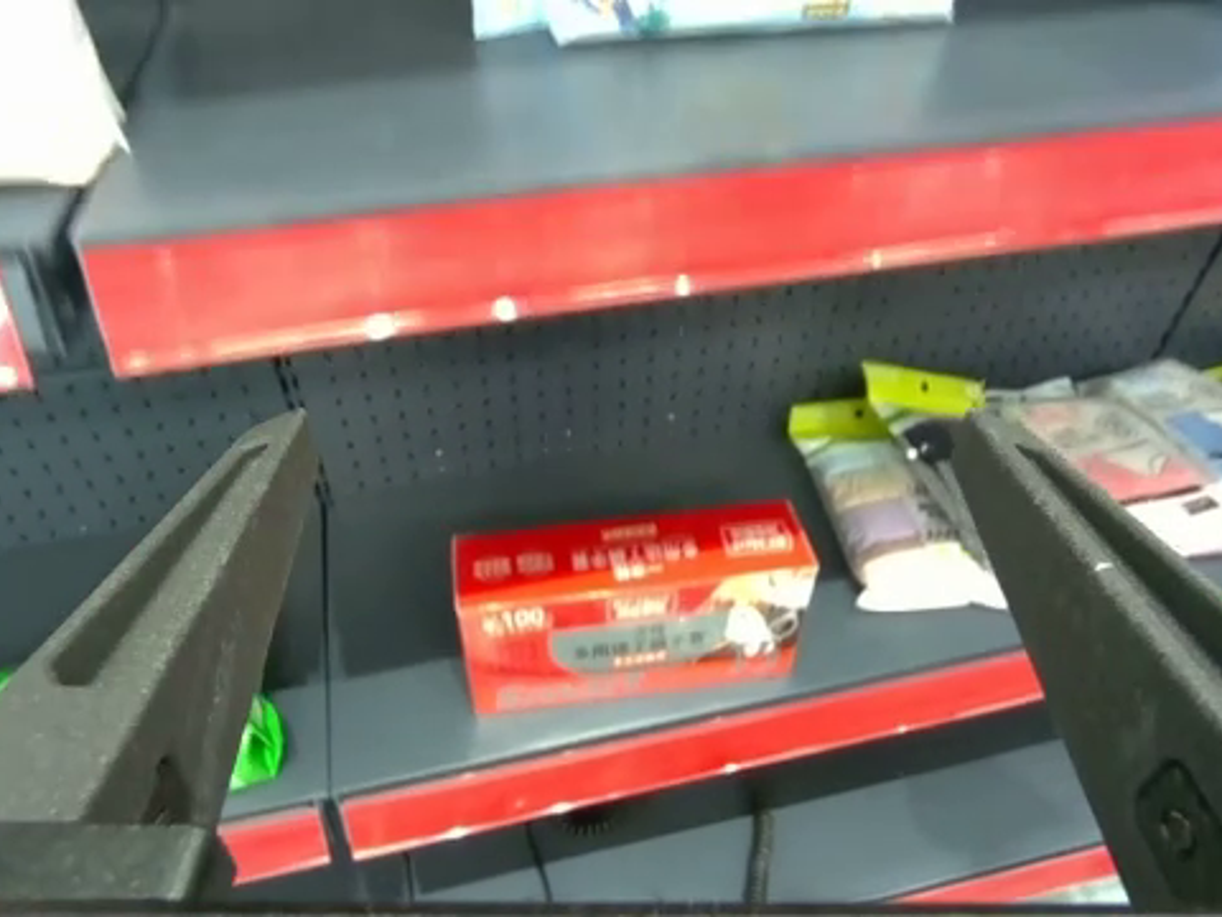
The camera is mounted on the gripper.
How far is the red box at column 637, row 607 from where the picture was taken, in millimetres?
The camera is 550 mm from the red box at column 637, row 607.
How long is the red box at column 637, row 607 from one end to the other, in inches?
9.3 in.
